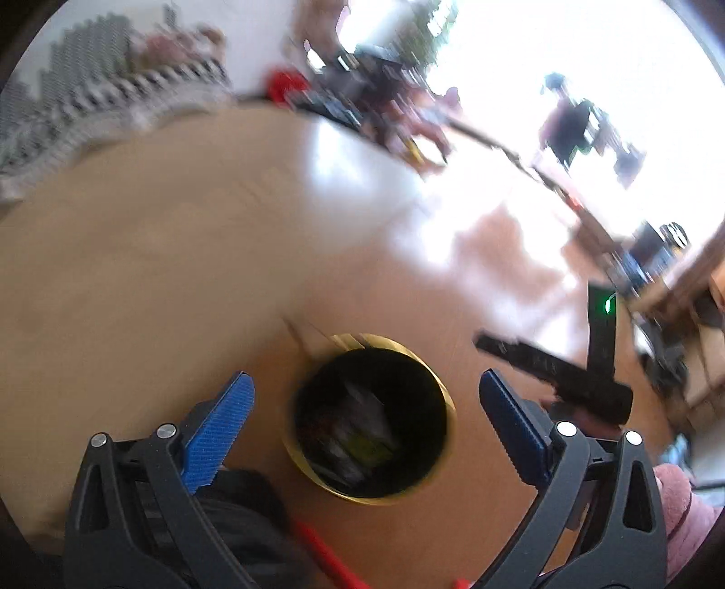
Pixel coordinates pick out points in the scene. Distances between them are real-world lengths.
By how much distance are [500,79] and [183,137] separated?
3.147 metres

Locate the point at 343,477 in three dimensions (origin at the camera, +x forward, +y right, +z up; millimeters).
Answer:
(429, -37, -332)

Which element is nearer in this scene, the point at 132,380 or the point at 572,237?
the point at 132,380

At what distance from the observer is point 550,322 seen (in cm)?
104.9

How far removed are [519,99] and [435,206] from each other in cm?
215.1

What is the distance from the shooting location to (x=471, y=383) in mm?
746

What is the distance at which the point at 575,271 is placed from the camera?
4.946 feet

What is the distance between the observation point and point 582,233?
74.33 inches

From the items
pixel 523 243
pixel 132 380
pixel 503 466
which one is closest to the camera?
pixel 132 380

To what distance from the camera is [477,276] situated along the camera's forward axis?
1.078 meters

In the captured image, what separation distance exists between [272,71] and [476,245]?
211.6 centimetres

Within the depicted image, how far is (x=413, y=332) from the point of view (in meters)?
0.805

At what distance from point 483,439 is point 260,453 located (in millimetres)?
572

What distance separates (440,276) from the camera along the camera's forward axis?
1005mm

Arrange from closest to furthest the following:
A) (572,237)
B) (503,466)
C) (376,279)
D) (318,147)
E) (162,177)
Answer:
(162,177)
(318,147)
(503,466)
(376,279)
(572,237)

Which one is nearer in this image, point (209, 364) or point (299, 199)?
point (209, 364)

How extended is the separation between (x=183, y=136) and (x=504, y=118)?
125.34 inches

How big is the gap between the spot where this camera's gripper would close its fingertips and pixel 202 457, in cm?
8.5

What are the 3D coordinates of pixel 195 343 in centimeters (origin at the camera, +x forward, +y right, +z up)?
(15.8, -11.1, -3.2)

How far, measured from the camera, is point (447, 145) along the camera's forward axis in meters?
1.753

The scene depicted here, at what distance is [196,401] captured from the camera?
0.448 feet

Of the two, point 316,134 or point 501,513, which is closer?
point 316,134

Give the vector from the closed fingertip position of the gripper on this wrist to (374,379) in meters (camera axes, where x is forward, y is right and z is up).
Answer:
(0.384, 0.019, -0.127)

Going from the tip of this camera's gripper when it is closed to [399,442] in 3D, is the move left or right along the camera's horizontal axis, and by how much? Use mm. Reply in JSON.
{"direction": "right", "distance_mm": 70}

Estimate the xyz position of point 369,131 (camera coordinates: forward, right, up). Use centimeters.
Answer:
(129.0, 2.7, 86.0)

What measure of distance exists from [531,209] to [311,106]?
1.829 m

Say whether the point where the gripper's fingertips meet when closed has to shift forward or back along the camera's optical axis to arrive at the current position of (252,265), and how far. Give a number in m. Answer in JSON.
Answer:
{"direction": "forward", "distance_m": 0.080}
